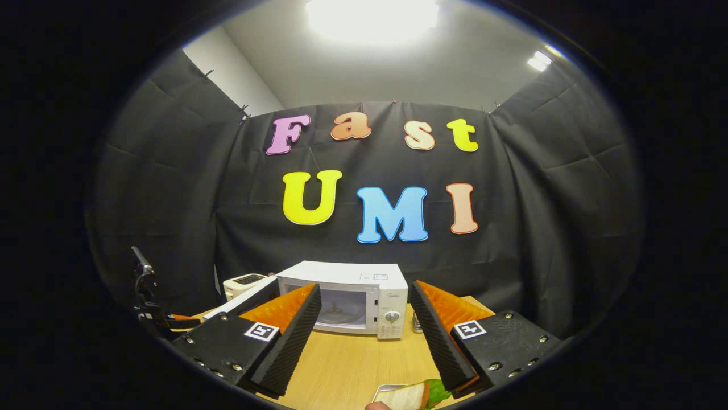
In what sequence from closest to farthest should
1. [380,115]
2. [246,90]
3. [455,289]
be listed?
[455,289] < [380,115] < [246,90]

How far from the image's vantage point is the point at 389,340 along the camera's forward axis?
43.2 centimetres

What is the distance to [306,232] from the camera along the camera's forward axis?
87.2cm

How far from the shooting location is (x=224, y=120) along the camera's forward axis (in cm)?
84.7

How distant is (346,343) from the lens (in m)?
0.41

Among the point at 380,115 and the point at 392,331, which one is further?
the point at 380,115

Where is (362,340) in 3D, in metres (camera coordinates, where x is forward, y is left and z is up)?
(0.433, 0.007, -0.465)

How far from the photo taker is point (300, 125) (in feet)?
3.31

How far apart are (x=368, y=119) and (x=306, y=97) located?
1791 millimetres

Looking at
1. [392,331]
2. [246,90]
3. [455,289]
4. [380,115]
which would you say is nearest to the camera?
[392,331]

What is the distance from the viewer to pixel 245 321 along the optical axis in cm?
6.7

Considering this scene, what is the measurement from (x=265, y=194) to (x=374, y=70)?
2016mm

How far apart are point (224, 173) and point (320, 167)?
698 mm

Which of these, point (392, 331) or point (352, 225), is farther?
point (352, 225)

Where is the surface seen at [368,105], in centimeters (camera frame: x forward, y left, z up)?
(103.7, -2.6, 77.8)

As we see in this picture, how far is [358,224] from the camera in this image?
87.7 cm

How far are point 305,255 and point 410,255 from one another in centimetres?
51.8

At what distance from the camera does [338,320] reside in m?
0.50

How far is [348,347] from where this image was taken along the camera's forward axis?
39.4 centimetres

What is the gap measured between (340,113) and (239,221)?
0.97m

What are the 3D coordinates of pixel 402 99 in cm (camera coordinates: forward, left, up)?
(206.5, -51.6, 171.1)

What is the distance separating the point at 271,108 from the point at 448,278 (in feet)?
9.59

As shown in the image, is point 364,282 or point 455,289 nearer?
point 364,282
